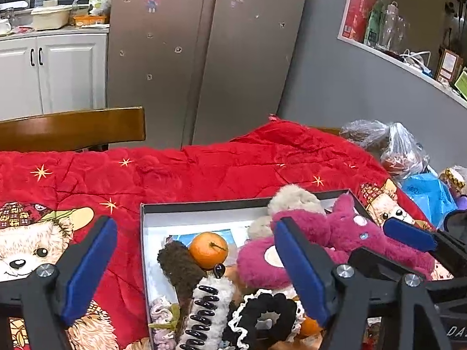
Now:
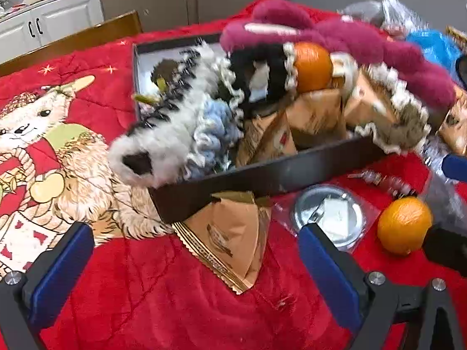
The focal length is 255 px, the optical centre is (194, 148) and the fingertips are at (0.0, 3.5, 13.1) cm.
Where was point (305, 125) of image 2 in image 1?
out of view
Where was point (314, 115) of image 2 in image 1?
out of view
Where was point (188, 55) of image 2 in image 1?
[207, 293]
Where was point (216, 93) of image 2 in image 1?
[225, 333]
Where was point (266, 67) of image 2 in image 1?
[275, 313]
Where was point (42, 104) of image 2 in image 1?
[37, 237]
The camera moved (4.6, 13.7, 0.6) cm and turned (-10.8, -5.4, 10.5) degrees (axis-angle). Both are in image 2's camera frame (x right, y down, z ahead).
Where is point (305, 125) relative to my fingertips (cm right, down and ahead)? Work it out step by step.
In image 1: out of view, so can't triangulate
Estimated depth ~ 15.7 cm
Right of the camera ~ 7.4 cm
Down from the camera ~ -1.5 cm
Offset = (right, down, depth) - fingertips = (7.4, -1.5, 15.7) - (0.0, 3.5, 13.1) = (7.4, -5.0, 2.6) cm
Is that point where the fingertips would close? no
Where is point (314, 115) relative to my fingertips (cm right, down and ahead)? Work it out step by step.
In image 1: out of view, so can't triangulate
Estimated depth ~ 15.2 cm
Right of the camera ~ 7.8 cm
Down from the camera ~ -2.1 cm
Offset = (right, down, depth) - fingertips = (7.8, -2.1, 15.2) - (0.0, 3.5, 13.1) = (7.8, -5.6, 2.1) cm
Is that point where the fingertips would close? no
